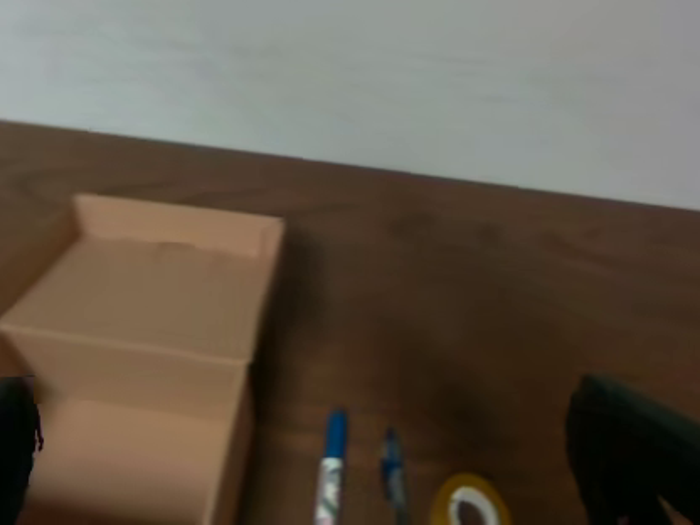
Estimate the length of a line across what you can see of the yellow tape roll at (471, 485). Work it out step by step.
True span ≈ 4.7 cm
Edges: (434, 498), (500, 498)
Span in pixels = 500 − 434 = 66 px
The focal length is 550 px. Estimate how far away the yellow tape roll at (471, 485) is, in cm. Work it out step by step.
Depth = focal length × true span / span in pixels = 550 × 4.7 / 66 = 39.2 cm
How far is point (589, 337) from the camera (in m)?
0.506
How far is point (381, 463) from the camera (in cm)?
42.7
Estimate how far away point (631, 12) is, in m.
0.481
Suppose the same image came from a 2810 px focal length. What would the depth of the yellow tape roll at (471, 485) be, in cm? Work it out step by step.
Depth = focal length × true span / span in pixels = 2810 × 4.7 / 66 = 200.1 cm
